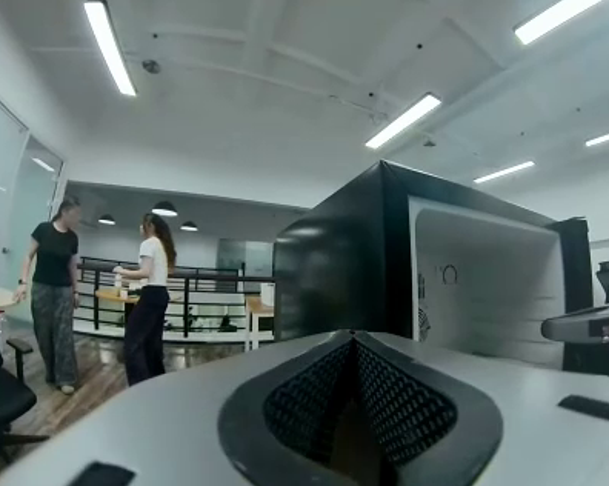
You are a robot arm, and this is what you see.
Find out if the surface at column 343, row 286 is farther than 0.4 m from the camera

nope

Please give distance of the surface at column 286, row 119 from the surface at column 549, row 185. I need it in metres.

5.24 m

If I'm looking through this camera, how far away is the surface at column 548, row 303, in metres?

0.26 m

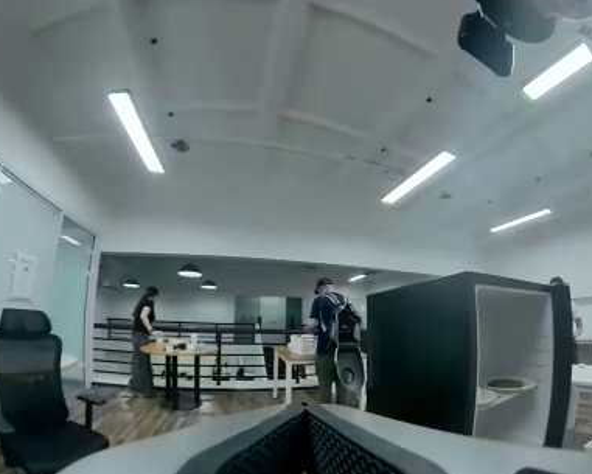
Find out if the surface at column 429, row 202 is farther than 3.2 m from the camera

yep

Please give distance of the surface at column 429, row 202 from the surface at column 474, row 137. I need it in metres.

1.71 m

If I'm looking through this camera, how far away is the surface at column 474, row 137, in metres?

2.80 m

